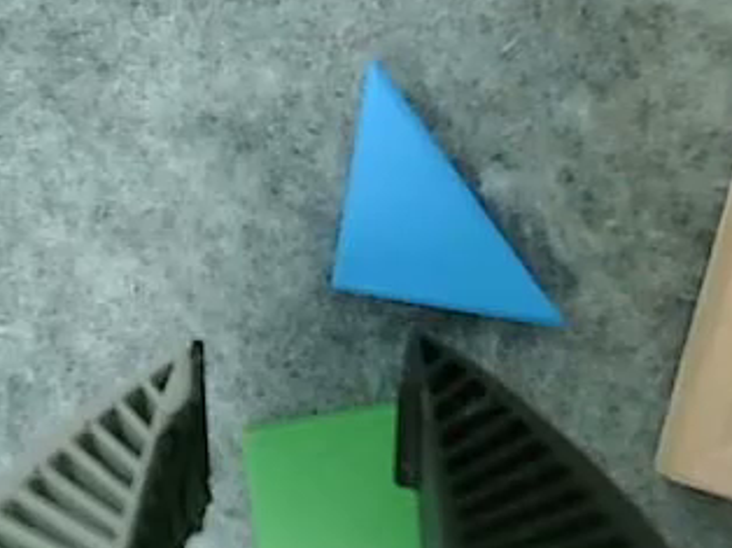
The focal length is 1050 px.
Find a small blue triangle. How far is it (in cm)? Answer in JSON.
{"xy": [420, 241], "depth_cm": 15.6}
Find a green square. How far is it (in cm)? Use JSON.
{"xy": [332, 518], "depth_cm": 15.0}
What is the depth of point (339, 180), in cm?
16.5
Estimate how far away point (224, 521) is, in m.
0.160
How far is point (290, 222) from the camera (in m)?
0.164
